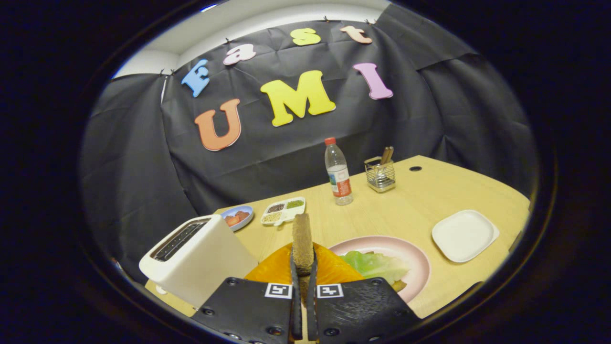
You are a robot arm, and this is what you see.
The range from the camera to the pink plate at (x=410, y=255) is 181 mm.
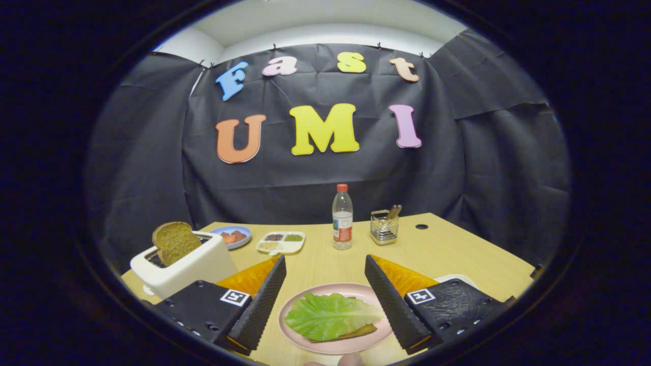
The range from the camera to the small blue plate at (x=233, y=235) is 524 mm.
